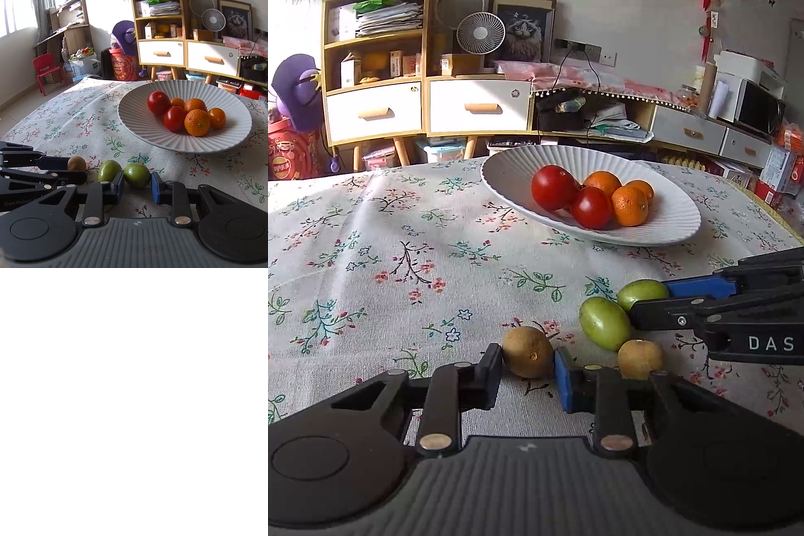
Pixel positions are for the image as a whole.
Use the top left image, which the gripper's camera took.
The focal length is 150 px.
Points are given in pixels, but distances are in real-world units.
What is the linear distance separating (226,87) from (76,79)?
129.3cm

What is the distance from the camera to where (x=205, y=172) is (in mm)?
162

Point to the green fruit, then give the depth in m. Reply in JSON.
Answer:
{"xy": [137, 175], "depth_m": 0.135}

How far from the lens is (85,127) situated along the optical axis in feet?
0.898

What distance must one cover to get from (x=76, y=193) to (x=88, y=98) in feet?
1.074

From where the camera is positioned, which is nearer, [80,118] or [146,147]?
[146,147]

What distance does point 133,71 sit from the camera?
1330 mm

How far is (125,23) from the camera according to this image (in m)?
1.057

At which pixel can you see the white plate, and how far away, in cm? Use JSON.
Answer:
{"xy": [136, 131], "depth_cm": 17.8}

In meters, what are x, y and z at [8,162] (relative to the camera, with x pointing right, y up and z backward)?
(-0.150, -0.032, -0.135)

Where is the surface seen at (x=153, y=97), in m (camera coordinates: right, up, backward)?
(0.028, 0.056, -0.225)

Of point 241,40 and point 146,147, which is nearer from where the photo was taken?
point 146,147

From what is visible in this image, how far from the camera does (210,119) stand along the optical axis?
19.1cm

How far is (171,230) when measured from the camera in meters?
0.049

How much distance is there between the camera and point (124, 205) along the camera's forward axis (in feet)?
0.482

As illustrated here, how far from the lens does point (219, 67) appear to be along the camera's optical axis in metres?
0.835

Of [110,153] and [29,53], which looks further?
[29,53]

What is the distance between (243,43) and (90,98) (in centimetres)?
98.9

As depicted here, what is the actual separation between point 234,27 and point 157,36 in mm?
619
